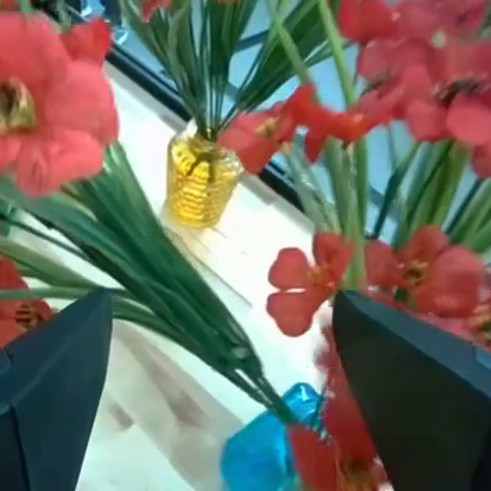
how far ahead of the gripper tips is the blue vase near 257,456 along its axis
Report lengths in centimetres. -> 10.9
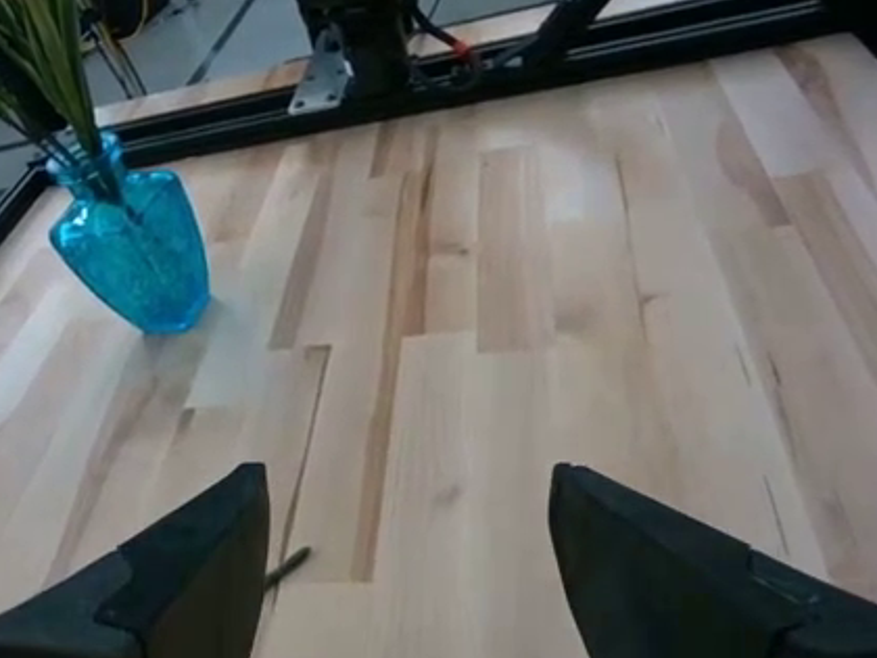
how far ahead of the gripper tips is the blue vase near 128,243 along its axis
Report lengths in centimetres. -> 32.1
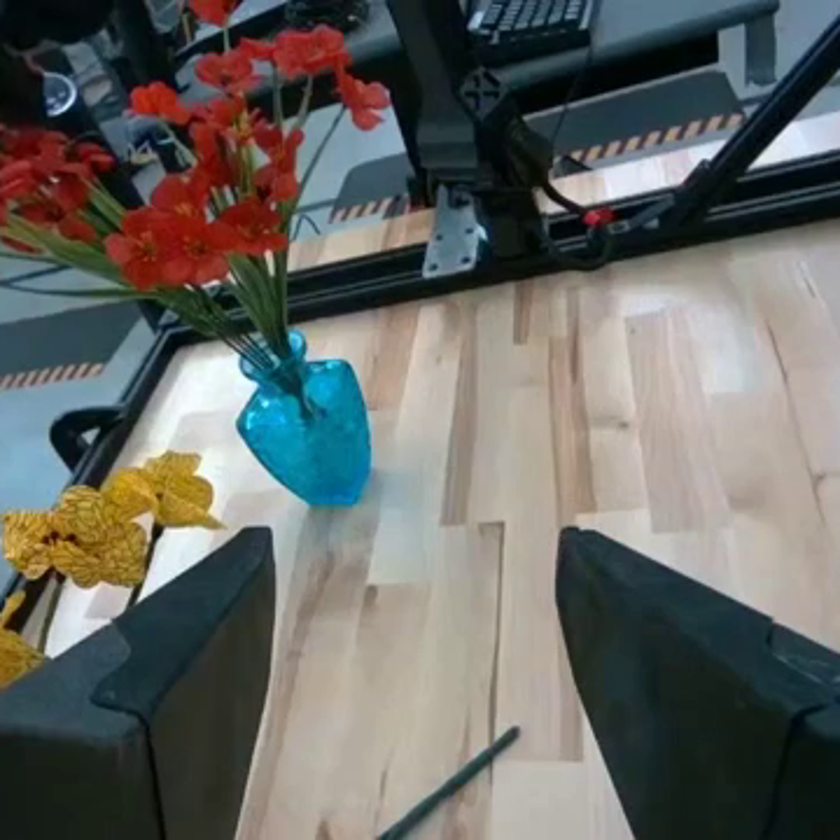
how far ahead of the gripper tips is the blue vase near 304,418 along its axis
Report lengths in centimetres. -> 37.5
